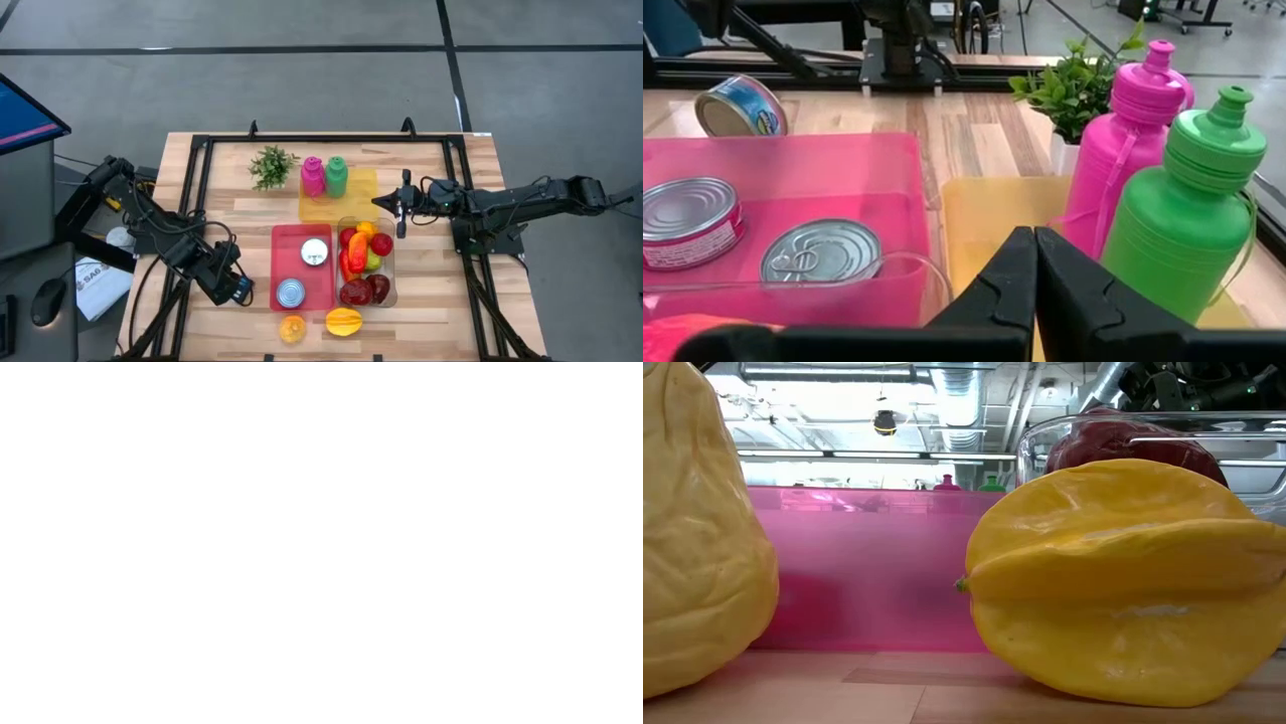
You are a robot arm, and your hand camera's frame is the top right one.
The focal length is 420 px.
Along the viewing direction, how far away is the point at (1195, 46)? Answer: ~3.79 meters
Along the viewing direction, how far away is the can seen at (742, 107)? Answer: ~0.42 meters
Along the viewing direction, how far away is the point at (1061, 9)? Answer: ~4.28 meters
